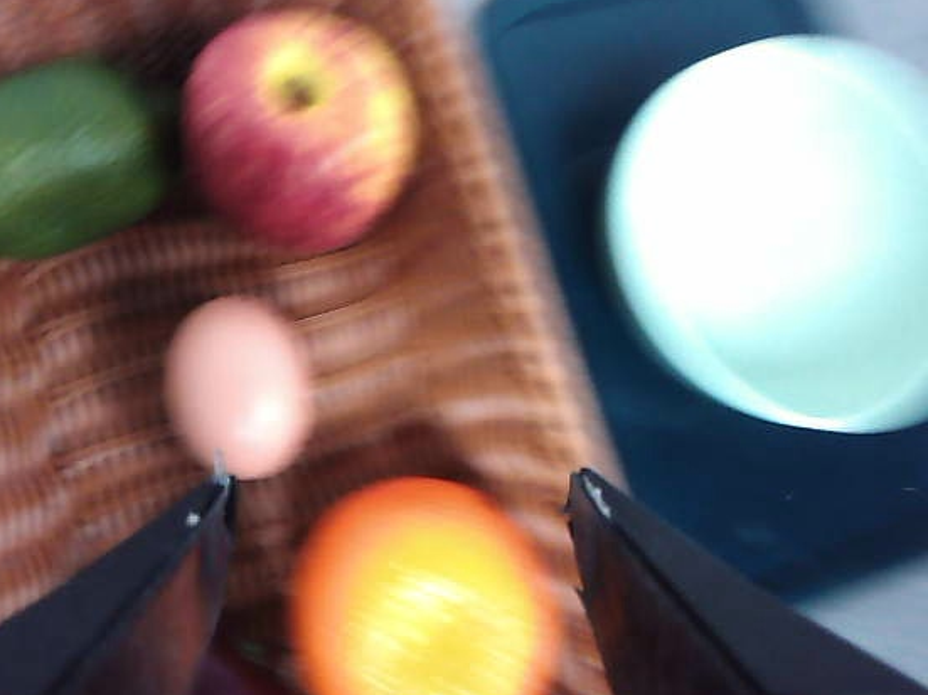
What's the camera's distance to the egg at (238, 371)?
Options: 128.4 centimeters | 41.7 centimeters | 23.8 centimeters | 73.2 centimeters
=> 23.8 centimeters
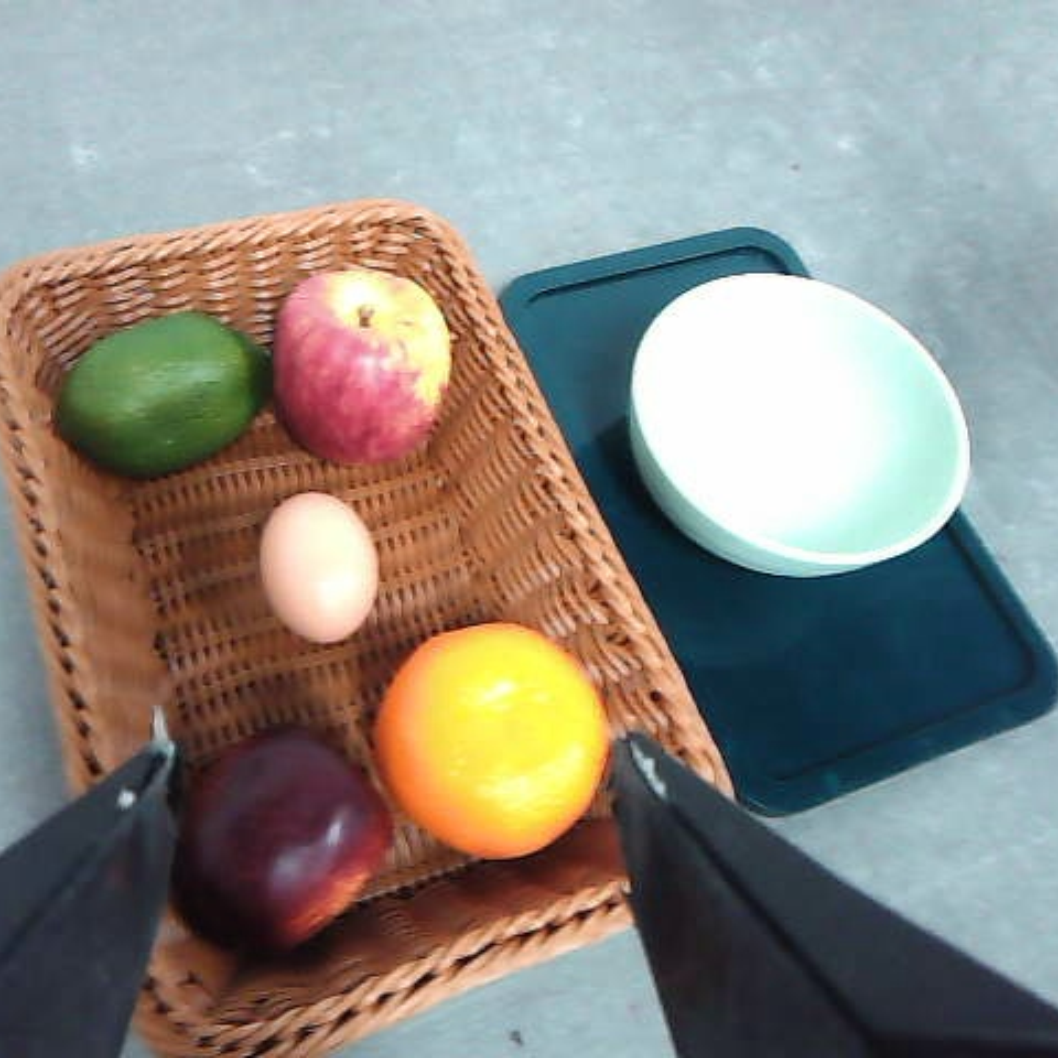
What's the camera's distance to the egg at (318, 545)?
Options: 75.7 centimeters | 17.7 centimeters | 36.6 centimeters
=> 36.6 centimeters
